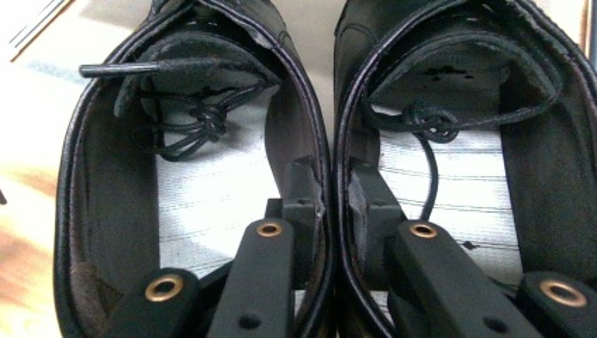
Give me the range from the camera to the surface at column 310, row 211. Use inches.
about 3.1 in

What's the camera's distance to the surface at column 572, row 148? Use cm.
about 12.2 cm

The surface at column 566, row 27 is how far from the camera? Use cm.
about 23.7 cm

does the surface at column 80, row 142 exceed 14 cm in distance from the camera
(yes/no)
no

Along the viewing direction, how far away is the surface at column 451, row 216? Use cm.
about 18.1 cm

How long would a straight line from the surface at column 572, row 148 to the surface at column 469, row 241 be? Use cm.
about 7.4 cm

